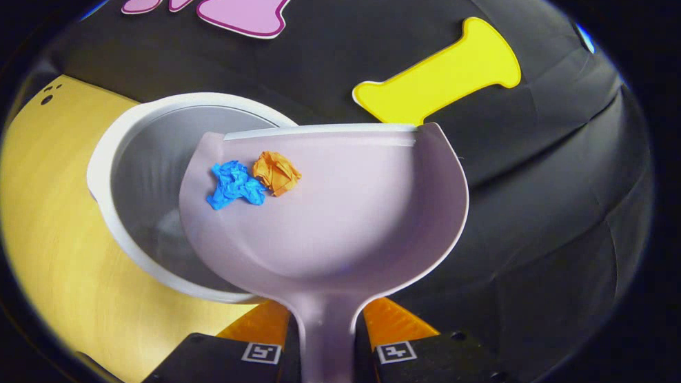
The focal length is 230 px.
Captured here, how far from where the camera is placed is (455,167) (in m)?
0.146

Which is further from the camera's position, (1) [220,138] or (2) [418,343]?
(1) [220,138]

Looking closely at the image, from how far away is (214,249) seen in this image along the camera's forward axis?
121mm

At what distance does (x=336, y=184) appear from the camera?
167 mm

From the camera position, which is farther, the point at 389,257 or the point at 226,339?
the point at 389,257

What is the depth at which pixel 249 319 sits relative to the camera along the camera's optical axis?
0.283 ft

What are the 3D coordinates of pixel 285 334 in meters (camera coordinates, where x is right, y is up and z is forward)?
(-0.024, -0.074, 0.078)

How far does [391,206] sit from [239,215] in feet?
0.381

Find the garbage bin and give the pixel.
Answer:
[120, 160]

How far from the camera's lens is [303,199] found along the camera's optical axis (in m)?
0.162

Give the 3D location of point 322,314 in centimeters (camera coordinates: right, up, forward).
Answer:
(-0.9, -7.5, 10.1)

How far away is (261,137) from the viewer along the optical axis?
0.565 ft

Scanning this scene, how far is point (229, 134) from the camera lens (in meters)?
0.172

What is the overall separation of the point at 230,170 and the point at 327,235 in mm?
93

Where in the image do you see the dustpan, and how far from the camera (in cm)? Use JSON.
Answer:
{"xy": [331, 215], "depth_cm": 15.9}

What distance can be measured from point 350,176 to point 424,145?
0.071 meters

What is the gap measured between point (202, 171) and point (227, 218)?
4.7cm

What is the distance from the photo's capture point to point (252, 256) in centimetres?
14.3

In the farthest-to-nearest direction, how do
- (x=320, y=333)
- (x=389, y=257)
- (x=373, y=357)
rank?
(x=389, y=257) > (x=320, y=333) > (x=373, y=357)
